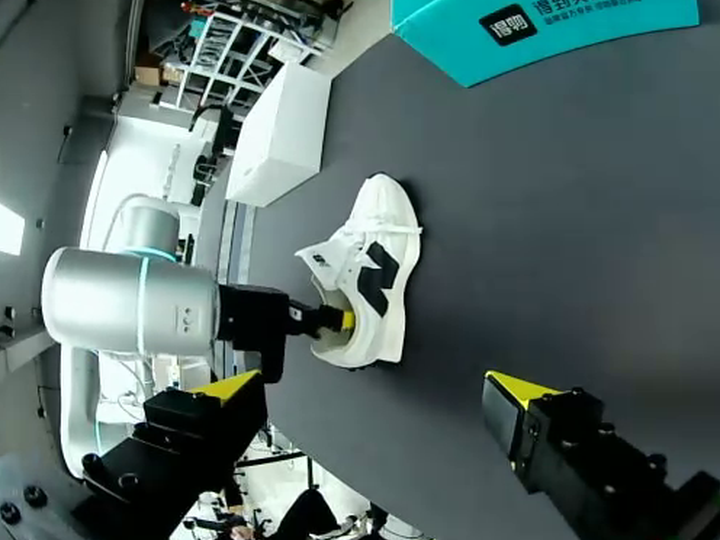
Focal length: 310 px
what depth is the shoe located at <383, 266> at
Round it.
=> 0.4m
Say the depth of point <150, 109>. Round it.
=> 3.7m
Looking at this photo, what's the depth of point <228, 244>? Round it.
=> 1.4m
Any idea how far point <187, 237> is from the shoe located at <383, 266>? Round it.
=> 3.9m
